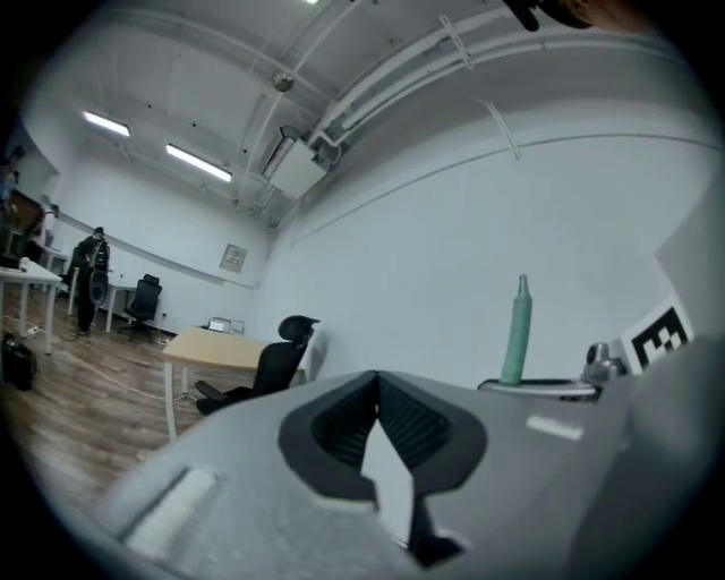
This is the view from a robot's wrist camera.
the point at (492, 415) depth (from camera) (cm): 4.6
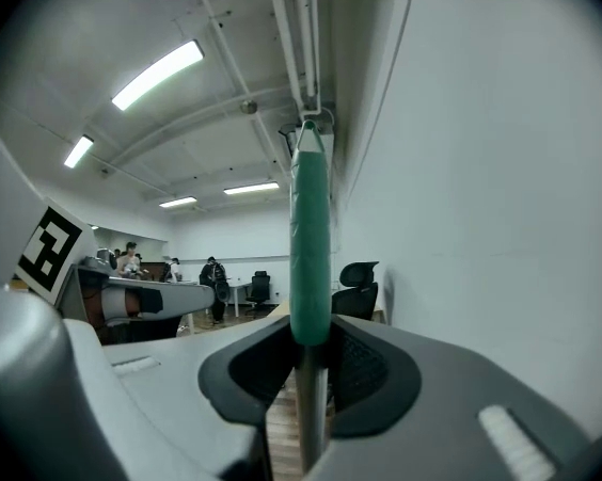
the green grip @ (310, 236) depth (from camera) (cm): 8.9
